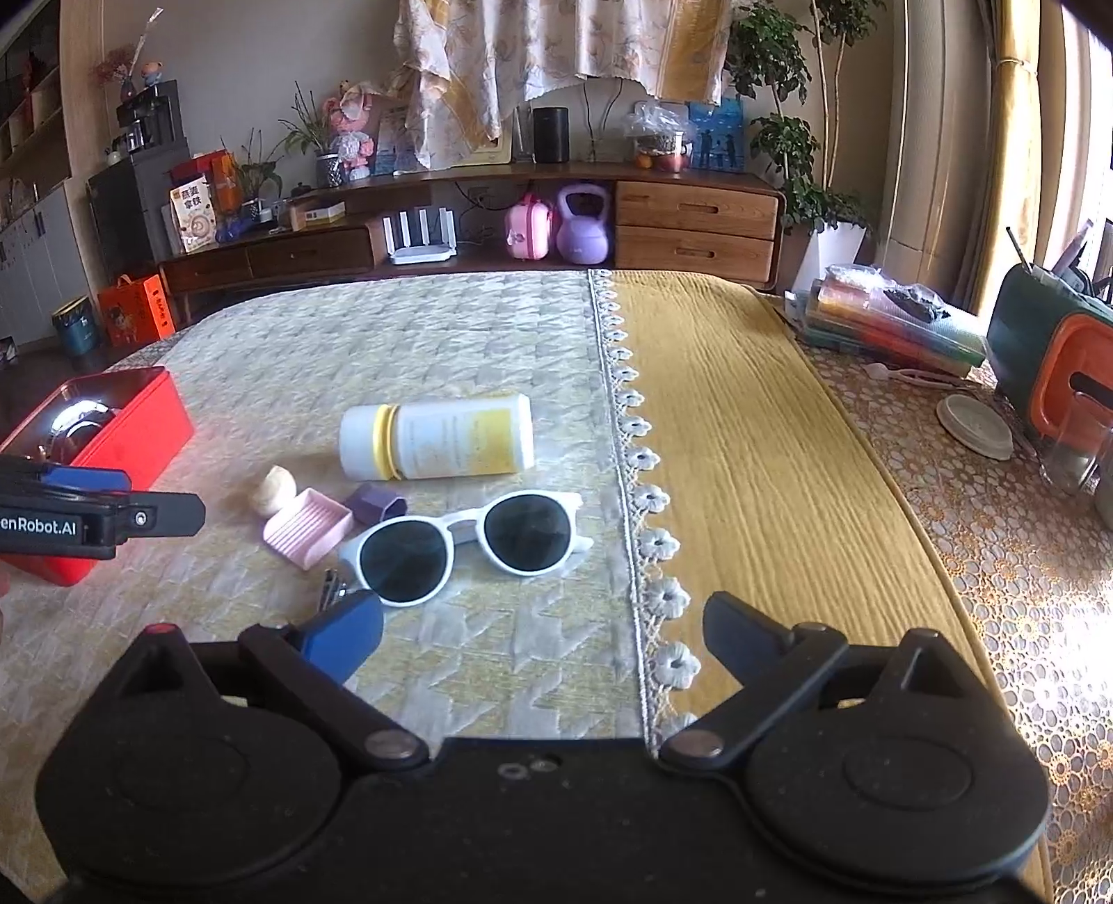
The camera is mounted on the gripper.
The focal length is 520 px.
[INFO] the bottle depth value: 277 millimetres.
[INFO] the bottle span across: 42 millimetres.
[INFO] physical length of the bottle: 110 millimetres.
